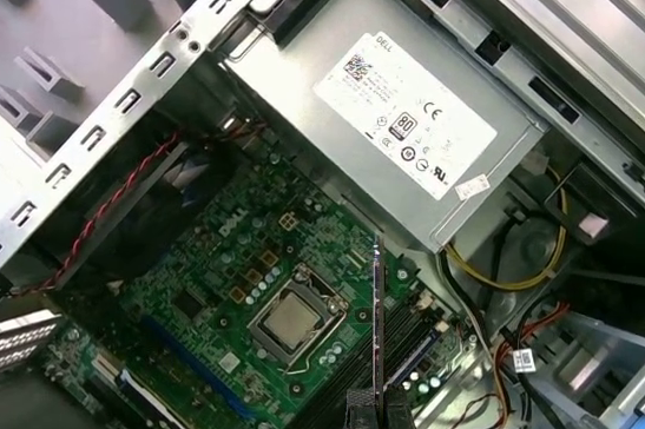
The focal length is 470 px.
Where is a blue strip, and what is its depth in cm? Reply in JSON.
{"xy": [146, 321], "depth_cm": 34.9}
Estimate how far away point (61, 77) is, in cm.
34.8
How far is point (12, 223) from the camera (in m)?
0.199
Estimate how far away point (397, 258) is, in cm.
35.8
